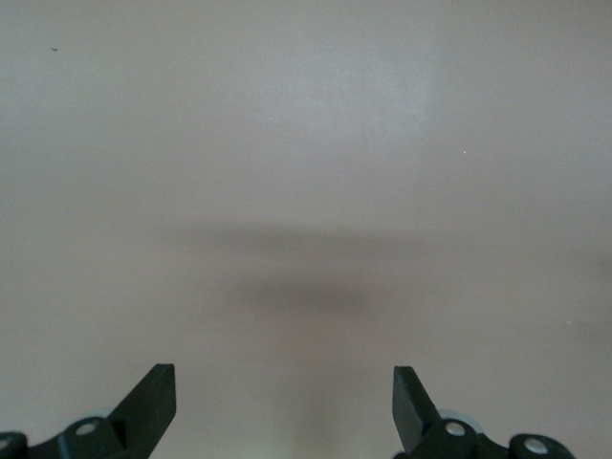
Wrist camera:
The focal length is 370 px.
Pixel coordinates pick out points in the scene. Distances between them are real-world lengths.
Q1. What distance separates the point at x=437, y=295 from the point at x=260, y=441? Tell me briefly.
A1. The distance is about 37.3 centimeters.

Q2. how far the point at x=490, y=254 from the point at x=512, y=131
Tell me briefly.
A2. Close to 17.3 centimeters.

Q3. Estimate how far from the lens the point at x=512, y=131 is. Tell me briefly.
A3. 49.8 centimeters from the camera.

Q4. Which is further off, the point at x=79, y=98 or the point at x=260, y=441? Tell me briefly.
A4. The point at x=260, y=441 lies farther out.

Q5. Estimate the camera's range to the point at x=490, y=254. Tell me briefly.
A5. 53.3 centimeters from the camera.

